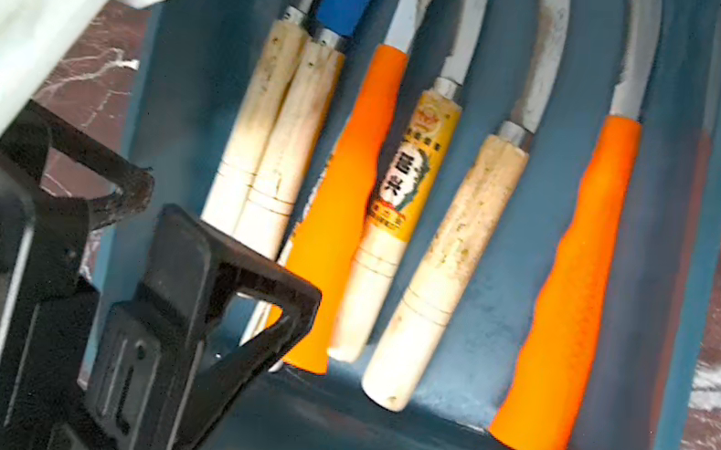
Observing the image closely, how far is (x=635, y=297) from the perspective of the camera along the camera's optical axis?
0.275 m

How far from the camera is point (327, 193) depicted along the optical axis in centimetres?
28.9

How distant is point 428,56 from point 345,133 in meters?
0.062

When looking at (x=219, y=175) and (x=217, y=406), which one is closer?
(x=217, y=406)

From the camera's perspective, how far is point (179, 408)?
14.0 cm

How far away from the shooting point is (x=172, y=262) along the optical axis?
0.137 meters

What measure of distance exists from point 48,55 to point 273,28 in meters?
0.200

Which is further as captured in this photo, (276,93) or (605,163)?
(276,93)

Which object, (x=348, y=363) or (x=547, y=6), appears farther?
(x=348, y=363)

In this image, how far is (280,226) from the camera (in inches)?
12.66

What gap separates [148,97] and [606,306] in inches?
9.07

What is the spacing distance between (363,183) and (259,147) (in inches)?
2.75

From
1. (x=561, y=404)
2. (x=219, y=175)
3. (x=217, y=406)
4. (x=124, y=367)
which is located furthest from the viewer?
(x=219, y=175)

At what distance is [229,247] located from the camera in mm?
138

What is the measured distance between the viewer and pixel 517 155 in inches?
11.17

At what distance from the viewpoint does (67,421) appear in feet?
0.471

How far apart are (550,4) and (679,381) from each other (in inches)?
6.41

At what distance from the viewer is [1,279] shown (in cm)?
12.8

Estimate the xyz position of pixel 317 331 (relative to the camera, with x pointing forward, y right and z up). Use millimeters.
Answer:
(283, -20, -43)

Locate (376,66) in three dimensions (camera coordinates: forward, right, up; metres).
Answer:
(0.292, 0.007, 0.073)

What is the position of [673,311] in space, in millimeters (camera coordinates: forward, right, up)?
(228, 111, -27)

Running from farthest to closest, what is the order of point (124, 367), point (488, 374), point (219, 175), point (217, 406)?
1. point (219, 175)
2. point (488, 374)
3. point (217, 406)
4. point (124, 367)

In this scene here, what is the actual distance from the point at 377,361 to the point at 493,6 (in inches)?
6.79
